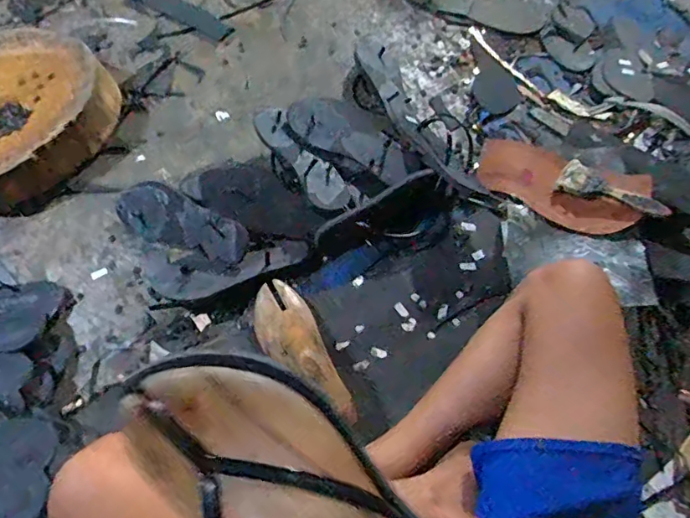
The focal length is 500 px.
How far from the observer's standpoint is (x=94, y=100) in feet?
2.923

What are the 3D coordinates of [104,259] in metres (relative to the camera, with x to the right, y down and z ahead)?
(-0.387, 0.001, 0.814)

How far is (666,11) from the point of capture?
1.036m

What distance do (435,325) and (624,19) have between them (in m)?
0.785

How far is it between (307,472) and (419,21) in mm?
1026

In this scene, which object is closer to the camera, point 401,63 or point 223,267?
point 223,267

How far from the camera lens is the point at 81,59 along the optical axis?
0.906 meters

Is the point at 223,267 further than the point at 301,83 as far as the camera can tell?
No

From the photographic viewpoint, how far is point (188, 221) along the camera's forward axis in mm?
800

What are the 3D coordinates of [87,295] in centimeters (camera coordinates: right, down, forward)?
(-40.0, 5.7, 78.7)

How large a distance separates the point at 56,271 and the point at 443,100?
0.740 metres

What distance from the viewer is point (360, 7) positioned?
3.619 ft

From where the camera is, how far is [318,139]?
83.9 cm

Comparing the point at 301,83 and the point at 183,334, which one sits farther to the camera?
the point at 301,83

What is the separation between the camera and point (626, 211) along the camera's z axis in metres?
0.694

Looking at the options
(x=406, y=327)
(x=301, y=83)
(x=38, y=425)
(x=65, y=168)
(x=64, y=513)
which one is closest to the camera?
(x=64, y=513)

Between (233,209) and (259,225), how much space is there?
0.159ft

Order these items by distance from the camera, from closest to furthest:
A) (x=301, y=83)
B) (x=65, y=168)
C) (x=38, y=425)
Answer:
(x=38, y=425) < (x=65, y=168) < (x=301, y=83)

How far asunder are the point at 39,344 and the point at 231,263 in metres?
0.296

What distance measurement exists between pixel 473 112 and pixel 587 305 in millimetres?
438

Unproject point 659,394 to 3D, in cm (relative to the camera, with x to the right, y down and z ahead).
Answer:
(42.3, 18.2, 67.6)

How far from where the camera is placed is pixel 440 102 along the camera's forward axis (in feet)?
3.114

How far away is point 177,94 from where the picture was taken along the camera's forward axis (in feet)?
3.176
